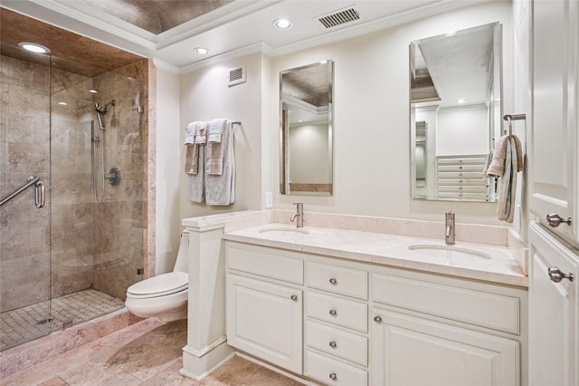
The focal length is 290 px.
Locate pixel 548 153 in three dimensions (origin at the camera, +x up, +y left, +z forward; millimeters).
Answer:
(104, -687, 777)

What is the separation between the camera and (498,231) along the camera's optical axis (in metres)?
1.62

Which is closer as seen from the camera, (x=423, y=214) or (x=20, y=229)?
(x=423, y=214)

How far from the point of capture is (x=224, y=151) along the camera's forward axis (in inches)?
95.7

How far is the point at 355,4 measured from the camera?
5.89ft

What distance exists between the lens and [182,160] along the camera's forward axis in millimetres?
2873

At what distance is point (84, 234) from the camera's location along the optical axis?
9.39ft

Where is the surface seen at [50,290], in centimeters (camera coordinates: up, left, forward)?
(-87, 214, 263)

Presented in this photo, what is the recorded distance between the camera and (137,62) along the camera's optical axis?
2666 millimetres

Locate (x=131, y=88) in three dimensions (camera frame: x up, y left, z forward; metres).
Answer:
(0.97, 1.46, 2.71)

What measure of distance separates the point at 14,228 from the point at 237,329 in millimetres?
2197

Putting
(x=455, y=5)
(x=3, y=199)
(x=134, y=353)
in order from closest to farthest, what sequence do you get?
(x=455, y=5) < (x=134, y=353) < (x=3, y=199)

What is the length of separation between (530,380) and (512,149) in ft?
2.88

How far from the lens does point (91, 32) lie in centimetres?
217

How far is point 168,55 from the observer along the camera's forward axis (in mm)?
2549

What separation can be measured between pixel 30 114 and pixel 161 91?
1.11 m

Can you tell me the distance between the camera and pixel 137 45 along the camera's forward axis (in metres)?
2.41

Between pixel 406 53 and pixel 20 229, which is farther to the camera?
pixel 20 229

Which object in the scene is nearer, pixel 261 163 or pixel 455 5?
pixel 455 5

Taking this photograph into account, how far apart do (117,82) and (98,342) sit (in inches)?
88.6

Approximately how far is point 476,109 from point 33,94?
3.47 m

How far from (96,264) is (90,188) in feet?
2.40

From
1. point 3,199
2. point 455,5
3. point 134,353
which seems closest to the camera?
point 455,5
